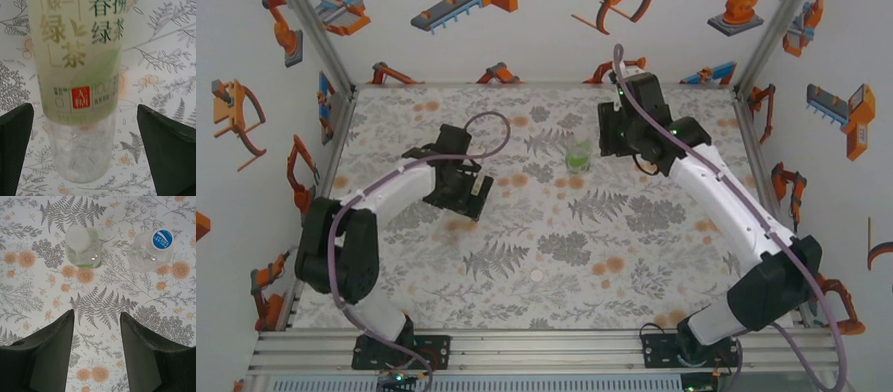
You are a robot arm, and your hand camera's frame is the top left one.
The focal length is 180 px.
Operator: What's the depth of the pale-label bottle located at (75,42) in this frame?
a) 54 mm
b) 104 mm
Robot: b)
Operator: What left-right shift would put the TCP in line with the pale-label bottle located at (75,42), in mm?
Robot: left 5 mm
